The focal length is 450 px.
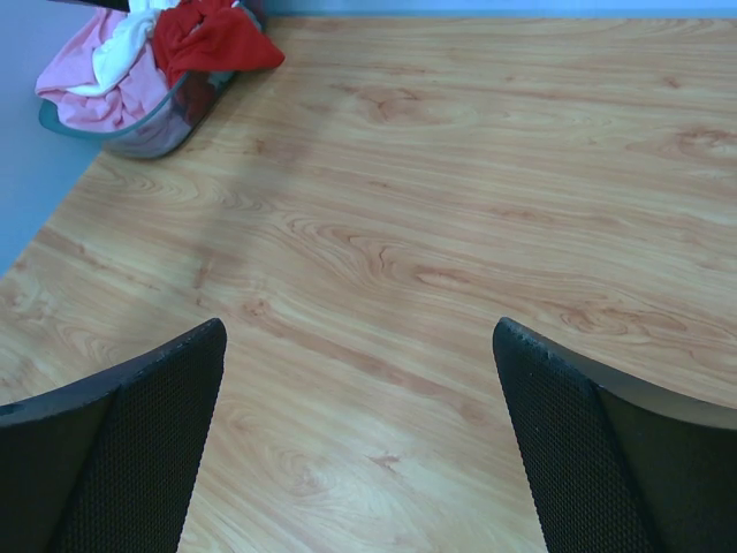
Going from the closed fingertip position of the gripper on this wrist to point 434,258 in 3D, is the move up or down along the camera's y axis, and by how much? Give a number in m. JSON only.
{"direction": "up", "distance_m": 0.035}

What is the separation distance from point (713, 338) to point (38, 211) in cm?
82.2

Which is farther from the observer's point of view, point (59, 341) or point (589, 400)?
point (59, 341)

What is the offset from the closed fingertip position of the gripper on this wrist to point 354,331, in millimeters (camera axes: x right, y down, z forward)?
(-7, 30, 246)

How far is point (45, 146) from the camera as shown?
64.9 centimetres

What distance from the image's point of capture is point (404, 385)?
1.176ft

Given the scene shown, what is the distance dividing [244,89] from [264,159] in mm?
153

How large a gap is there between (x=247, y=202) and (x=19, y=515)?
18.69 inches

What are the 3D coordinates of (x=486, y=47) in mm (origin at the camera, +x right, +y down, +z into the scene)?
(141, -260, 507)

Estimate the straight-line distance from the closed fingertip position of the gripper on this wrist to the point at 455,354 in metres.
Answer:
0.225

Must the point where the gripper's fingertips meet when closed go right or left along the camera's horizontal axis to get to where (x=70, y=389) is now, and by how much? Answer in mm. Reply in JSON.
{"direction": "left", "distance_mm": 59}

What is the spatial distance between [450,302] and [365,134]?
0.233 meters

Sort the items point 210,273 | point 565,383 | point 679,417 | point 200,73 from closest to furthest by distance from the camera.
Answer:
point 679,417 → point 565,383 → point 210,273 → point 200,73

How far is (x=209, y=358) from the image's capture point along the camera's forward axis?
0.136m

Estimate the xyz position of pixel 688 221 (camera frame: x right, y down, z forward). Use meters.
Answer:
(0.255, -0.041, 0.345)

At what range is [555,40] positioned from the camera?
47.8 centimetres

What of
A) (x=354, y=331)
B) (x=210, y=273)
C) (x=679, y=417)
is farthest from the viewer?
(x=210, y=273)

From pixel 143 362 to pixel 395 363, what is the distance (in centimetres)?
28.0

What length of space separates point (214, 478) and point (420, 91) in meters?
0.447

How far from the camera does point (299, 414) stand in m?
0.375

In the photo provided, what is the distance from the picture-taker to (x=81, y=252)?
1.880 feet

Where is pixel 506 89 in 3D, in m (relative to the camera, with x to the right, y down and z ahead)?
(0.151, -0.196, 0.469)

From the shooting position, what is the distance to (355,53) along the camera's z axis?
0.580m

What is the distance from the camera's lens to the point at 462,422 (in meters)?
0.331

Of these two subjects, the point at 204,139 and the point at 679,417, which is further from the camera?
the point at 204,139

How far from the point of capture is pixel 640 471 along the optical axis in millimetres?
73

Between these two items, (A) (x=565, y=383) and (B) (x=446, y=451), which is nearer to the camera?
(A) (x=565, y=383)
